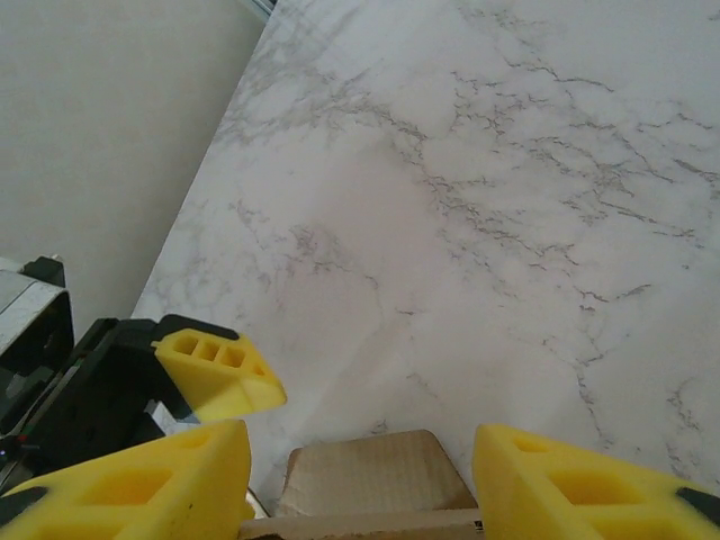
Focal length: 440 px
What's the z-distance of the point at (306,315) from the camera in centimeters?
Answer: 34.3cm
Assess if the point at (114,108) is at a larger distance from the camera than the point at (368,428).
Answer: yes
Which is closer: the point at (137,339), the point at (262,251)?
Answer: the point at (137,339)
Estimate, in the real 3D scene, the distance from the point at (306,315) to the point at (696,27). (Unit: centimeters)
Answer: 28.5cm
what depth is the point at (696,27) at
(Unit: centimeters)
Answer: 21.3cm
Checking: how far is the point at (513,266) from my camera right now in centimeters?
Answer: 23.8cm
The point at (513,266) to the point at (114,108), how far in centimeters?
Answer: 58.6cm
